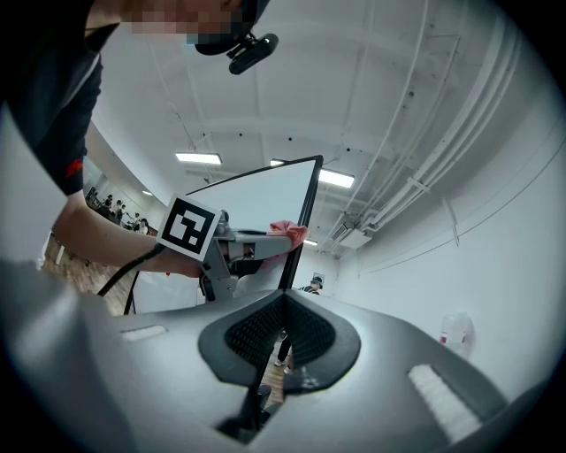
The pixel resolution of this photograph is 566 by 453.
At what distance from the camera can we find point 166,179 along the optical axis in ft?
10.940

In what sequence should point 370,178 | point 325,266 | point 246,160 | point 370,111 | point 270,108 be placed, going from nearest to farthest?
1. point 370,111
2. point 270,108
3. point 370,178
4. point 246,160
5. point 325,266

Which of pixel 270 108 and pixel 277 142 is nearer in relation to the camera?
pixel 270 108

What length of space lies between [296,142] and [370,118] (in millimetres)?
1386

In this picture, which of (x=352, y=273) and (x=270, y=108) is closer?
(x=270, y=108)

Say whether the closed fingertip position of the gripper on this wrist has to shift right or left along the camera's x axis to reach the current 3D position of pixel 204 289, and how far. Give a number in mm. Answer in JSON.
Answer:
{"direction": "left", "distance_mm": 116}

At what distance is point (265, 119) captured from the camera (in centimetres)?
214.2

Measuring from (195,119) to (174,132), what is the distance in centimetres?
103.5

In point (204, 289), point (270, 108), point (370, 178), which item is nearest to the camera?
point (204, 289)

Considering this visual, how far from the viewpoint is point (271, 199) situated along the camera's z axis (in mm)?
371

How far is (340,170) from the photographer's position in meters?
2.593

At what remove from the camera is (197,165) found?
358.1cm

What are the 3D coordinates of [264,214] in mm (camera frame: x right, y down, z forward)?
(-52, -18, 349)

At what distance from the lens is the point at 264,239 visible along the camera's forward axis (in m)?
0.198

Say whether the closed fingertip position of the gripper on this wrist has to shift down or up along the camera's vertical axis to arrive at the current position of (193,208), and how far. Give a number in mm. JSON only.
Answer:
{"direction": "up", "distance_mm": 68}

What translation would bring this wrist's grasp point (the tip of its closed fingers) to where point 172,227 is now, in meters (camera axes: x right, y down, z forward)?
(-0.124, -0.045, 0.023)

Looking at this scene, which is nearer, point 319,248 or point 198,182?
point 198,182

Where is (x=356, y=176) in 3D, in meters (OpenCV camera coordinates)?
(1.540, -0.955, 2.559)

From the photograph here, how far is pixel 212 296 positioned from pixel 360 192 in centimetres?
338.7

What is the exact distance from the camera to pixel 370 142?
1.873 meters

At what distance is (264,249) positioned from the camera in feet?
0.654

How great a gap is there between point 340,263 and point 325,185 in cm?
383.8

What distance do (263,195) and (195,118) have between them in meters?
3.635

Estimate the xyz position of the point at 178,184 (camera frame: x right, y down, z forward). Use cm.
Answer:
(-371.6, -128.6, 383.5)

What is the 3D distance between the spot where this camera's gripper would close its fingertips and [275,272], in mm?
138

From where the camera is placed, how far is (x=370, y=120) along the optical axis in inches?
62.64

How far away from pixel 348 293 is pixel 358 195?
10.246 ft
